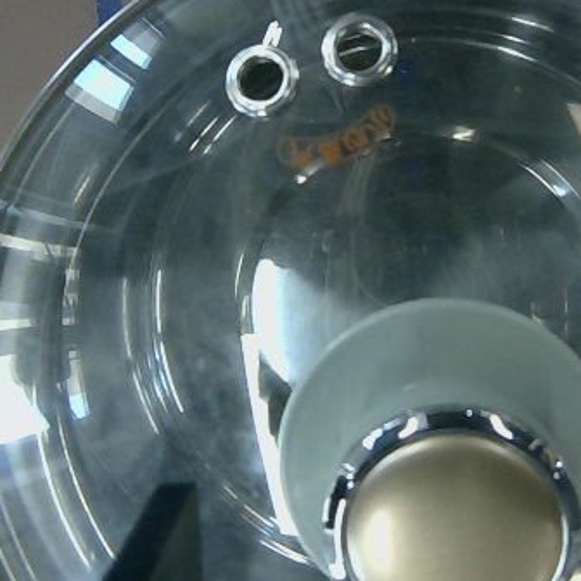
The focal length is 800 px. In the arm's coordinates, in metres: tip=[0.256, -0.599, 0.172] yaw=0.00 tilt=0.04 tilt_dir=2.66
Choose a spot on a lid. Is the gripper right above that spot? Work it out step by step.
Lid: at (336, 191)
Going straight down, the gripper lands at: (438, 494)
Offset right in the picture ≈ -0.030 m
Offset up in the picture ≈ 0.053 m
Picture right, in the arm's axes = (cos(yaw), sin(yaw)) = (cos(0.00), sin(0.00)) = (1.000, 0.000)
Picture up, in the arm's axes = (-sin(yaw), cos(yaw)) = (0.000, 1.000)
Move = offset right × picture right + offset up × picture up = -0.030 × (1.000, 0.000) + 0.053 × (0.000, 1.000) = (-0.030, 0.053) m
New position = tip + move = (0.256, -0.599) + (-0.030, 0.053) = (0.226, -0.546) m
Distance to move = √((-0.030)² + 0.053²) = 0.061 m
Lined up (within 0.02 m)? 0.061 ≥ 0.02, so no
